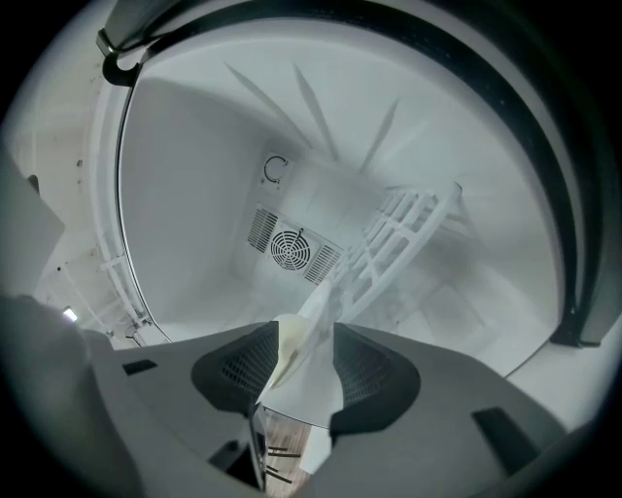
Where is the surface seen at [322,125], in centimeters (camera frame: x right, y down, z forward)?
(1.1, -8.8, 8.6)

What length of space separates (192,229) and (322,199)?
0.693 ft

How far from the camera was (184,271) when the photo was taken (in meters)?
0.215

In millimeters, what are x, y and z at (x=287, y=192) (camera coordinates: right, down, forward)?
(-34, -99, 244)

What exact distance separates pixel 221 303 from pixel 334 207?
312mm

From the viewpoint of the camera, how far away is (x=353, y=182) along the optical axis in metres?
0.207

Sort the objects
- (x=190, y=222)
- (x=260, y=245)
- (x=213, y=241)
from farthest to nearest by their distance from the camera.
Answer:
(x=260, y=245) > (x=213, y=241) > (x=190, y=222)

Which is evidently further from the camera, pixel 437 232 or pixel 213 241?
pixel 213 241

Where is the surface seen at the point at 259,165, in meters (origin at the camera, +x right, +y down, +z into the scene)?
(-0.086, -0.149, 0.235)

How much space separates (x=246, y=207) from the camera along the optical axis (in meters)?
0.274

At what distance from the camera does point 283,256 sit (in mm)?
283

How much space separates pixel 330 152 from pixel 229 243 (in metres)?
0.272

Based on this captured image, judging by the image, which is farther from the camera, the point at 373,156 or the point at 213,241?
the point at 213,241

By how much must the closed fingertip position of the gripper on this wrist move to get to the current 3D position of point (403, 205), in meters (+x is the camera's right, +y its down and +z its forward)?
(0.089, -0.090, 0.001)

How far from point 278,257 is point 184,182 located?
20.2cm

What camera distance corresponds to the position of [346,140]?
9.2 centimetres

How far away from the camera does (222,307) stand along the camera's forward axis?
11.28 inches

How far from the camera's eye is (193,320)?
0.233 meters

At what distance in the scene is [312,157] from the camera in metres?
0.209

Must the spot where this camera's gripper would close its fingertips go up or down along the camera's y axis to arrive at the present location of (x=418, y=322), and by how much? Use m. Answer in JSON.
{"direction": "down", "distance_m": 0.068}

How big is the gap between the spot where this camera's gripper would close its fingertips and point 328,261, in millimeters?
174

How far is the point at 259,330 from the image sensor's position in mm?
88

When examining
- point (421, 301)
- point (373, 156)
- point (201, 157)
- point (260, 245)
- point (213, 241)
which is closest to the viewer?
point (373, 156)

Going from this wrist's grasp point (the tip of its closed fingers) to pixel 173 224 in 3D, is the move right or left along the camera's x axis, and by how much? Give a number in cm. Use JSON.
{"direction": "left", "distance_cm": 17.1}

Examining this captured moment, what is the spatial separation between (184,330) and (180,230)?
0.635 feet

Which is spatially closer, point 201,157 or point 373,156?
point 373,156

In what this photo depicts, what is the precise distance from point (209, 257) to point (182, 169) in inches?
7.29
